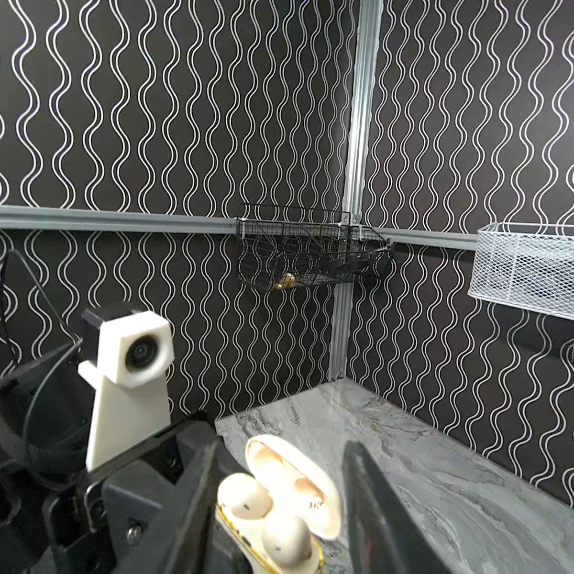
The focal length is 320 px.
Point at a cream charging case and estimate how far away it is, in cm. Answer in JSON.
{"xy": [296, 481], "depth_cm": 14.2}
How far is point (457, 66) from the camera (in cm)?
68.1
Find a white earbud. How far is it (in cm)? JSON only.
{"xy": [286, 535], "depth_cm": 12.2}
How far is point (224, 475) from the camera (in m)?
0.16
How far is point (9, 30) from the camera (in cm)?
44.2
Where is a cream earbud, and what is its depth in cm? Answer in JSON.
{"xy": [245, 499], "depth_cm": 13.4}
